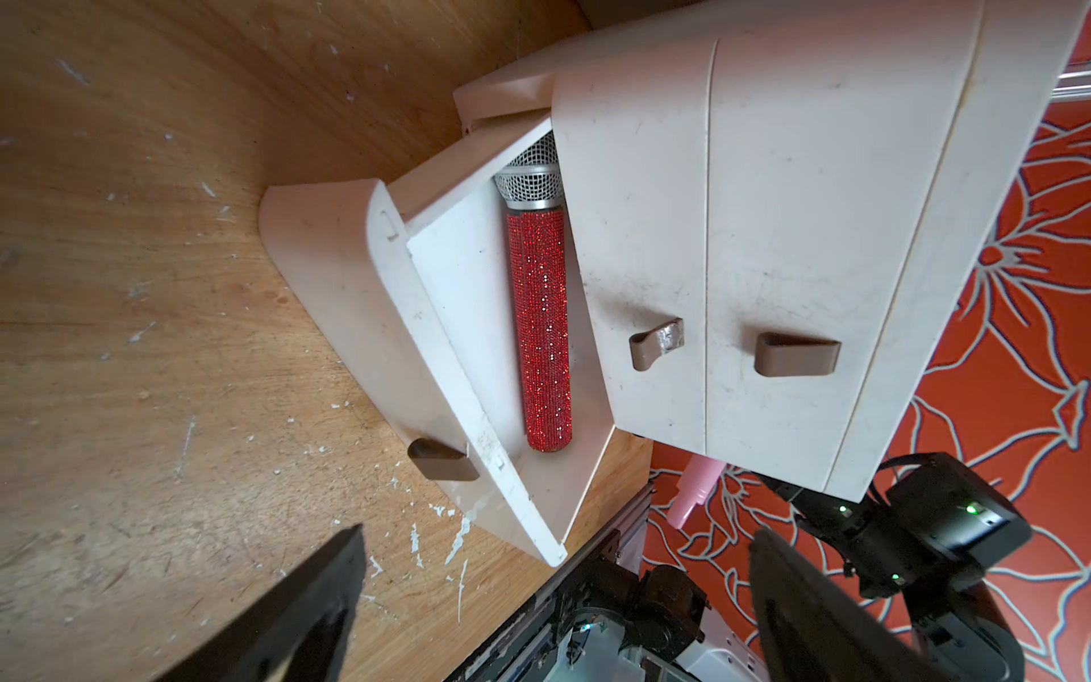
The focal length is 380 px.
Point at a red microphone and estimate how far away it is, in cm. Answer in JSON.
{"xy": [528, 181], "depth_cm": 23.0}
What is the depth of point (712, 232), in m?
0.184
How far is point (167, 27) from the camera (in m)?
0.129
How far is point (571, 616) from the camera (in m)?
0.500
